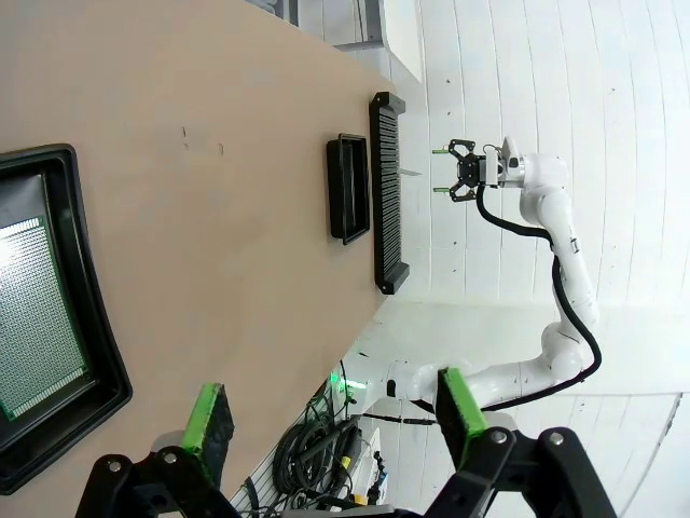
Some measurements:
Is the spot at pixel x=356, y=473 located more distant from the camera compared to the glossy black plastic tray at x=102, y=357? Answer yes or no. Yes.
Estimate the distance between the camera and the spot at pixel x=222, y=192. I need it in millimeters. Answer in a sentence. It's 393 mm away.
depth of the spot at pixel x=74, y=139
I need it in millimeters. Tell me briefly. 222 mm from the camera.
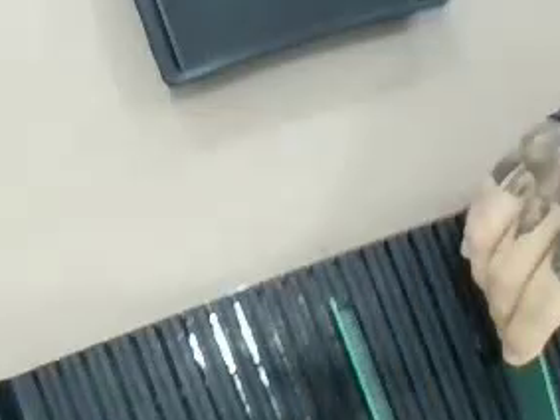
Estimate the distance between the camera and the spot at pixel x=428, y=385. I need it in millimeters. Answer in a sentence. It's 403 mm away.
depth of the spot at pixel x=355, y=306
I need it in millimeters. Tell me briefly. 412 mm from the camera.
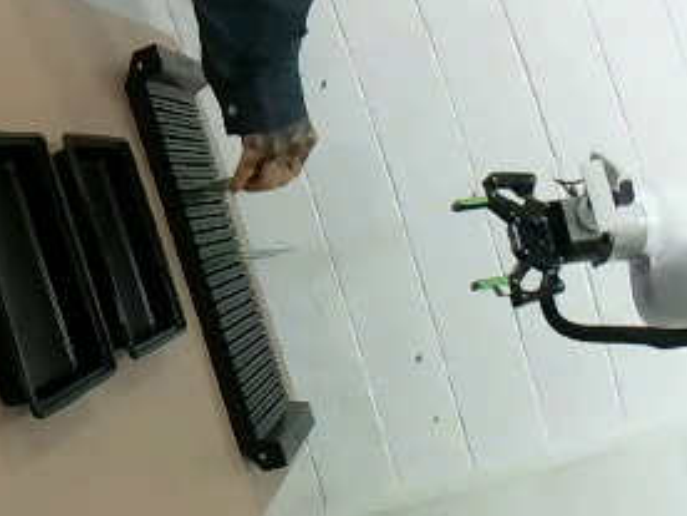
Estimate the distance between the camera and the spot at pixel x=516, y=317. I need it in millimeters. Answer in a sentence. It's 2110 mm away.
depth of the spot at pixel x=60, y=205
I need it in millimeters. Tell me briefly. 642 mm from the camera.
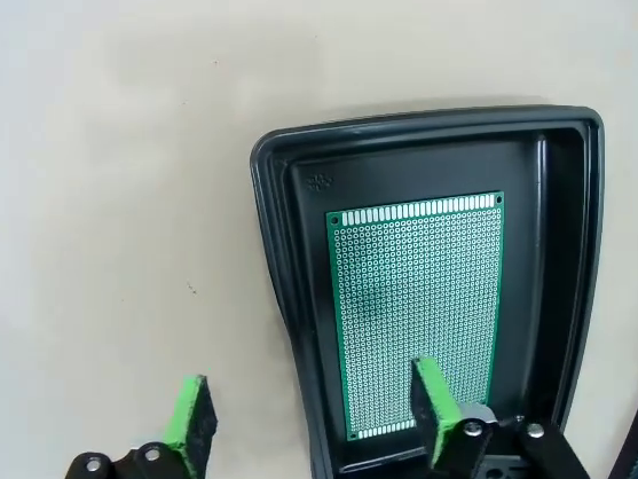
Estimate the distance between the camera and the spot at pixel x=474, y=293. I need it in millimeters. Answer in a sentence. It's 174 mm away.
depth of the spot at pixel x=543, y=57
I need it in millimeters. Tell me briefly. 152 mm from the camera.
